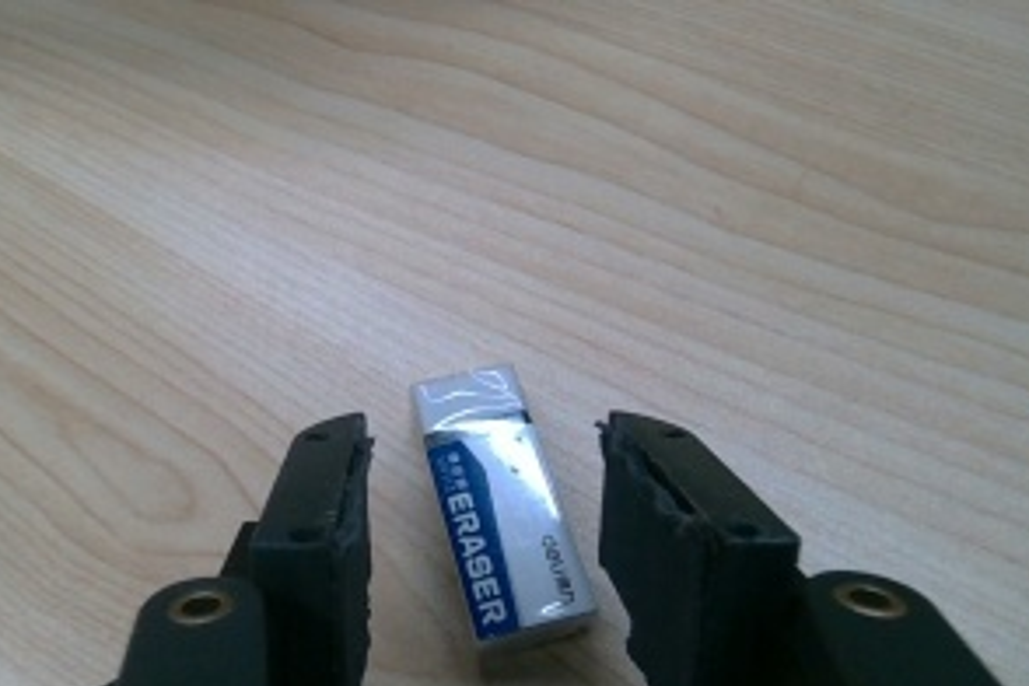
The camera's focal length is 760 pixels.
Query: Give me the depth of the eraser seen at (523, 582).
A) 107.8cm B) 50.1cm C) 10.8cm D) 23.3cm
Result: C
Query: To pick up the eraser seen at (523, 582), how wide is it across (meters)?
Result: 0.017m
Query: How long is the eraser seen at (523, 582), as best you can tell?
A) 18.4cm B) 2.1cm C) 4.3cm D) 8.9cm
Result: C
